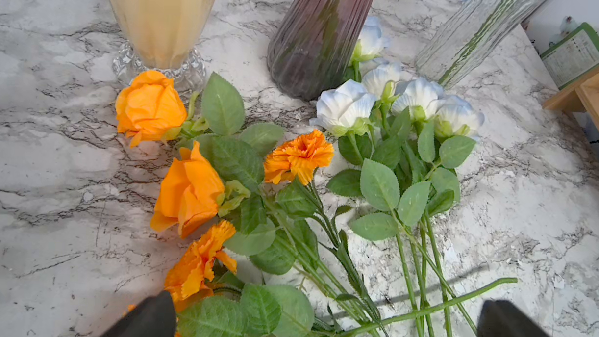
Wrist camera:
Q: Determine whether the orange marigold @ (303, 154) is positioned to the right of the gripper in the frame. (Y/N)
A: N
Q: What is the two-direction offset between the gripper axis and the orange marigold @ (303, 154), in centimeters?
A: 2.1cm left; 7.2cm down
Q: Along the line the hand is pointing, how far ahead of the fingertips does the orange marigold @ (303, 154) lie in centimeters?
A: 19.9cm
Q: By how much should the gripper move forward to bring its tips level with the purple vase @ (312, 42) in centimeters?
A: 30.4cm
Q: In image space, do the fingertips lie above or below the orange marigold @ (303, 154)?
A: below
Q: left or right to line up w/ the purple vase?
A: left
